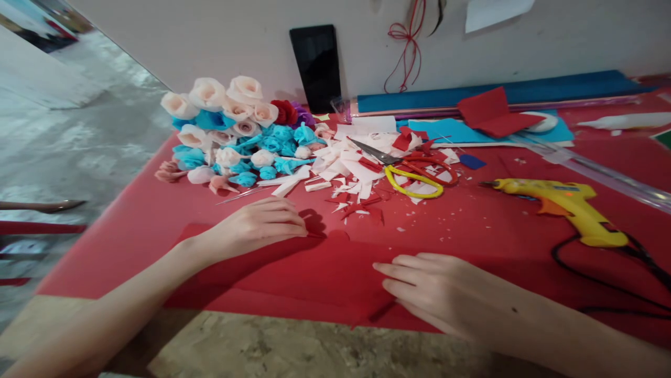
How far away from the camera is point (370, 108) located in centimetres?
34.0

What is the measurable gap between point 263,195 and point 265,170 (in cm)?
5.7

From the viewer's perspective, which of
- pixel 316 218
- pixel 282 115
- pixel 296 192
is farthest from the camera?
pixel 282 115

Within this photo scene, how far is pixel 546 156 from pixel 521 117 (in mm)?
96

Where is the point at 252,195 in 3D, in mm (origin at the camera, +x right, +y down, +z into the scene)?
(-147, 12, 280)

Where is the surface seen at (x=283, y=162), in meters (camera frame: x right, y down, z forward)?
(-0.094, -0.062, 0.278)

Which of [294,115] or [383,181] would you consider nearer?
[383,181]

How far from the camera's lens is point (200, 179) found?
0.934 feet

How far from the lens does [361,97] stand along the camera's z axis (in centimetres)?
37.2

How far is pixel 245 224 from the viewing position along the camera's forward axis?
0.533 ft

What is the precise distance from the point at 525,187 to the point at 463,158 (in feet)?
0.318

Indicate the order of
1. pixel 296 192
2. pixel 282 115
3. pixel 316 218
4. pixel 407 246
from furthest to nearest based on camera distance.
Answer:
pixel 282 115, pixel 296 192, pixel 316 218, pixel 407 246

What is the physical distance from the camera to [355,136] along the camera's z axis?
0.326 m

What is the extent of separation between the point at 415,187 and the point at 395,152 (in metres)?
0.090

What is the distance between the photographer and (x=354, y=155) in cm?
28.3

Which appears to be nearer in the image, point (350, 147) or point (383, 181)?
point (383, 181)

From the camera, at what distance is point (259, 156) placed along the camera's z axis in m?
0.271

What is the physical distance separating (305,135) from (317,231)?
0.671ft

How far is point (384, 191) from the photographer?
260 millimetres

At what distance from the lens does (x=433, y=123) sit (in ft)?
1.036

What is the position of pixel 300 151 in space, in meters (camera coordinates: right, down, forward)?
(-0.069, -0.094, 0.301)

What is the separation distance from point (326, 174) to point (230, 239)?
18.0 centimetres
